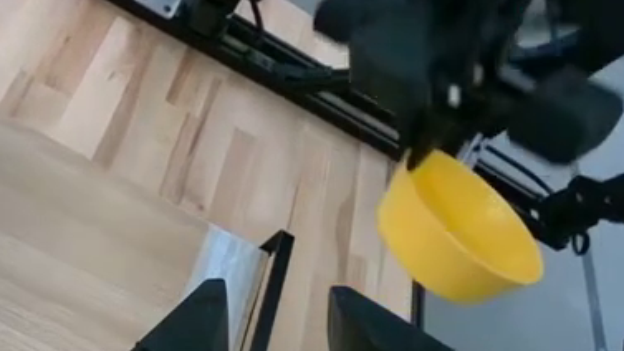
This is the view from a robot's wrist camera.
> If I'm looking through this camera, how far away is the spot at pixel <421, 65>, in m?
0.288 m
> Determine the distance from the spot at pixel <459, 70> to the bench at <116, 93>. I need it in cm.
38.9 cm
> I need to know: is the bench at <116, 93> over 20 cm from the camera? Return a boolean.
true
